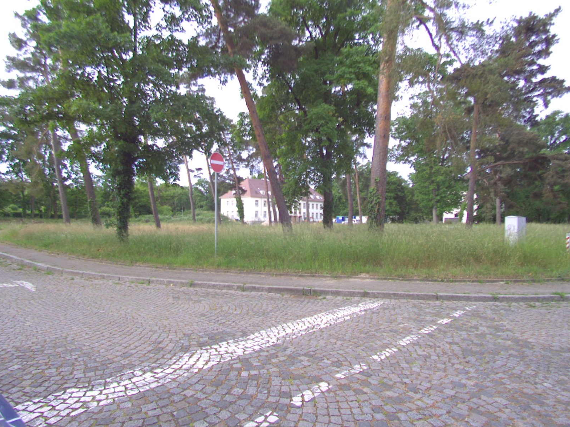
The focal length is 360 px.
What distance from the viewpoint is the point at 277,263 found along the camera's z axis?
31.5 feet

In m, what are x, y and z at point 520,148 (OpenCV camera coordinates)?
(14.50, -3.94, 22.74)

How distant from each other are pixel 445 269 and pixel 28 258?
13.9m

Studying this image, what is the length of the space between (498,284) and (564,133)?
94105mm

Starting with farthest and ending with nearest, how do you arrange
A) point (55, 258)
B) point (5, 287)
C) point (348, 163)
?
point (348, 163)
point (55, 258)
point (5, 287)

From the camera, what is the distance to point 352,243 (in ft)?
34.1

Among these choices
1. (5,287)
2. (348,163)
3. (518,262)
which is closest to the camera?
(5,287)

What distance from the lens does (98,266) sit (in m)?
10.6

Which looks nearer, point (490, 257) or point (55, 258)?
point (490, 257)

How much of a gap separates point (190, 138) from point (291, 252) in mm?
7073

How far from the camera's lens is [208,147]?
43.9ft

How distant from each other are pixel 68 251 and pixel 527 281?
1494 cm

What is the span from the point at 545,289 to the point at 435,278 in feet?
7.01

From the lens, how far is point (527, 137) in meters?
22.5

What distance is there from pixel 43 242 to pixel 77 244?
2.79 m

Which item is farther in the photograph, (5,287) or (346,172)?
(346,172)

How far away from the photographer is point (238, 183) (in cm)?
6177

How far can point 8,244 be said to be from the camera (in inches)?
735

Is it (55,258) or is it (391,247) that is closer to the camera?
(391,247)

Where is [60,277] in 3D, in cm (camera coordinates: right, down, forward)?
(-613, 169, 940)

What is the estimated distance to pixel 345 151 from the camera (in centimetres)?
2386

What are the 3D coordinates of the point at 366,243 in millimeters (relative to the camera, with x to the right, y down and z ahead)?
(2194, 781, 9705)

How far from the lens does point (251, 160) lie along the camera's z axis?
5670cm
